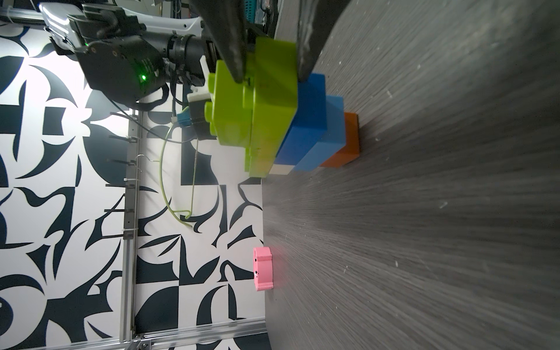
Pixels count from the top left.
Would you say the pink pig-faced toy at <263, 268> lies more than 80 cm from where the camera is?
No
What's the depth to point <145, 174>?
68.6 cm
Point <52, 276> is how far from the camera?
60.4 cm
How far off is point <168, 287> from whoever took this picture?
66.5 cm
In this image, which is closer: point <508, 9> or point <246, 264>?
Point <508, 9>
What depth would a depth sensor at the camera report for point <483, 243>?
7.1 cm
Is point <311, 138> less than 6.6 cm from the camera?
No
